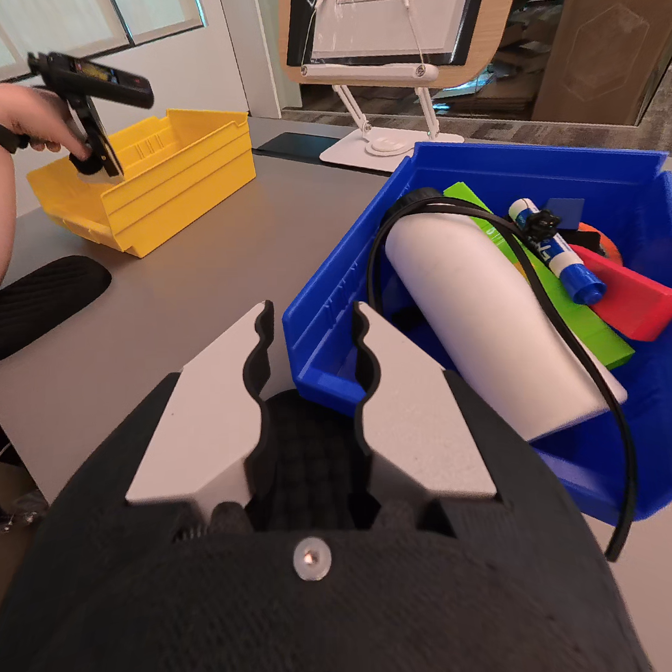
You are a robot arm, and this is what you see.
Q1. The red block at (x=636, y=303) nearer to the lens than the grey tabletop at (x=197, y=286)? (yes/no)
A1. Yes

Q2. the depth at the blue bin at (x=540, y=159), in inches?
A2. Maybe 12.8 inches.

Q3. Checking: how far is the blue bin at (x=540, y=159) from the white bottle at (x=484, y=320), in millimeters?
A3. approx 218 millimeters

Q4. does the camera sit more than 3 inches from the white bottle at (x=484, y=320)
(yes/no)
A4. Yes

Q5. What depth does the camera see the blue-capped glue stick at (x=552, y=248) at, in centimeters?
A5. It's roughly 24.4 centimeters from the lens.

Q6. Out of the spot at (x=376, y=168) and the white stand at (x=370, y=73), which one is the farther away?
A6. The spot at (x=376, y=168) is more distant.

